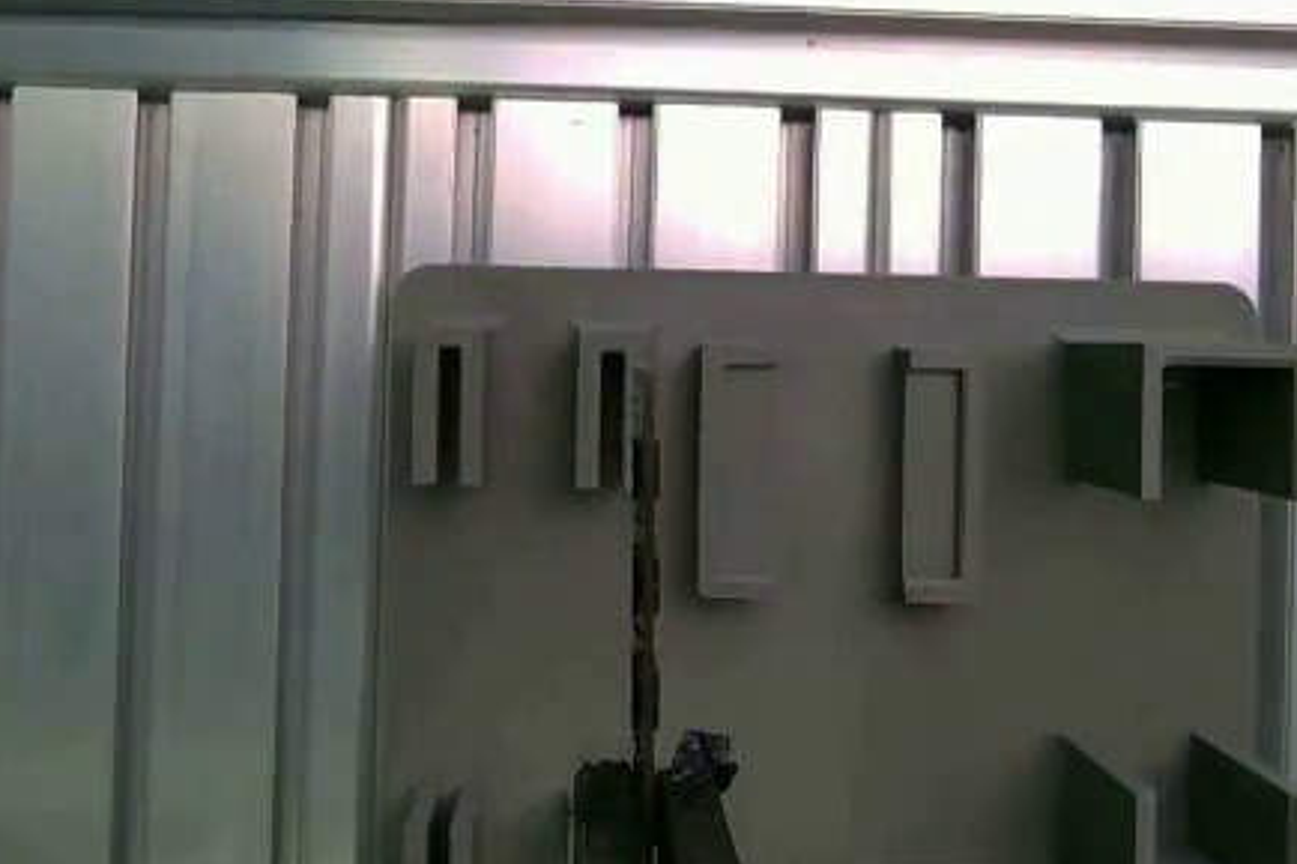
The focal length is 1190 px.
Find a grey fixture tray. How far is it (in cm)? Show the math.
Pixel: (963, 653)
Edge pixels: (380, 592), (1258, 620)
Size in pixels = √((1258 - 380)² + (620 - 592)²) = 878 px
True size ≈ 21.1 cm
Depth = focal length × true size / size in pixels = 1190 × 21.1 / 878 = 28.6 cm
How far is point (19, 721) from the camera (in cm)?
28.7
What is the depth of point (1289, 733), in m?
0.28
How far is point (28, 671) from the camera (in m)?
0.29
